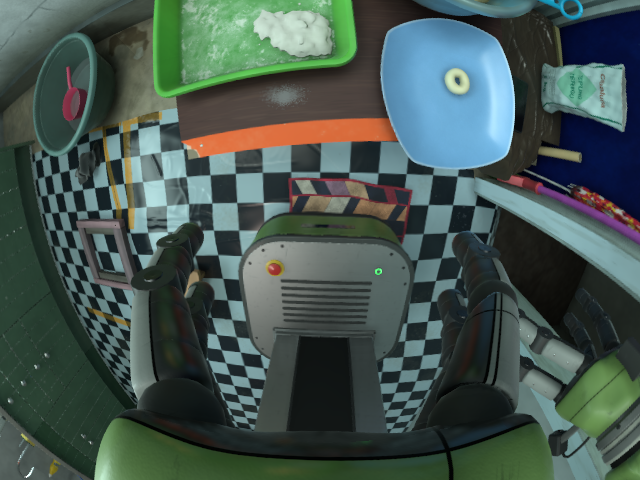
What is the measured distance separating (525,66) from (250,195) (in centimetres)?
92.7

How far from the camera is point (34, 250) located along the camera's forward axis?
77.5 centimetres

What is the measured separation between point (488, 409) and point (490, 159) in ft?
1.534

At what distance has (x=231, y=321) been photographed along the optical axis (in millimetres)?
1028

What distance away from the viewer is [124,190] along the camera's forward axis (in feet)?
2.648

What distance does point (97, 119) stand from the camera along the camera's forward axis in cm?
62.0

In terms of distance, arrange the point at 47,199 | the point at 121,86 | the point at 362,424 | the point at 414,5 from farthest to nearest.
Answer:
the point at 47,199 > the point at 121,86 > the point at 362,424 > the point at 414,5

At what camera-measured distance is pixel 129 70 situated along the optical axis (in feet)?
2.034

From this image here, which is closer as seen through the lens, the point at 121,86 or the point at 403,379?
the point at 121,86

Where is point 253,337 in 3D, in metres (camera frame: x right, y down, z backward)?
(-0.201, 0.295, -0.726)

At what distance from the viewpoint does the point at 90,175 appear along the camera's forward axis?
0.748m

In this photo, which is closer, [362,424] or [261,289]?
[362,424]

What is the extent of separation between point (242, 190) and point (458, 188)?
0.719 m

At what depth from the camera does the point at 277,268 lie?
0.614m

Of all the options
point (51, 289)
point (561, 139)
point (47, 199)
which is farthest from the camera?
point (51, 289)

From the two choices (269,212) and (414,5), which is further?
(269,212)

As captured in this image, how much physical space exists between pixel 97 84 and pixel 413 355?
1680mm

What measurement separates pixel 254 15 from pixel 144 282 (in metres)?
0.463

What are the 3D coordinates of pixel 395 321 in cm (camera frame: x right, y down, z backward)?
(21.3, 23.0, -68.4)

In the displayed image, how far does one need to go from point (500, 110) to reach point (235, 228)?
32.50 inches

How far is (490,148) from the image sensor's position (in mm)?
373

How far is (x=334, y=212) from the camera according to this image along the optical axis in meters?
0.820

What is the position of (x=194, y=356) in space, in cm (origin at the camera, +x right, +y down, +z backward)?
(-2.8, 2.6, -5.0)
